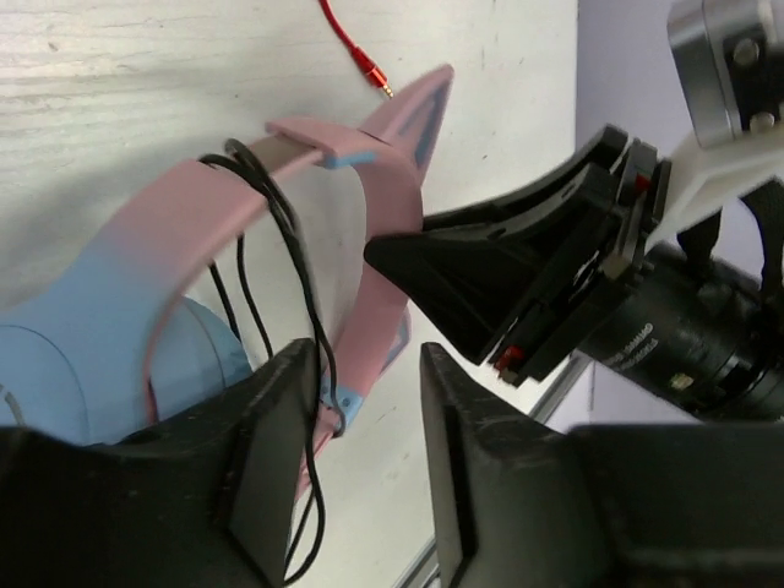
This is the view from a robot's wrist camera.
* **the light blue ear cup at 98,368 distance from viewpoint:** 10.7 centimetres
* **the headband at 184,233 left-right offset:** left: 4.3 centimetres
* **the light blue ear cup at 98,368 L/R:** left
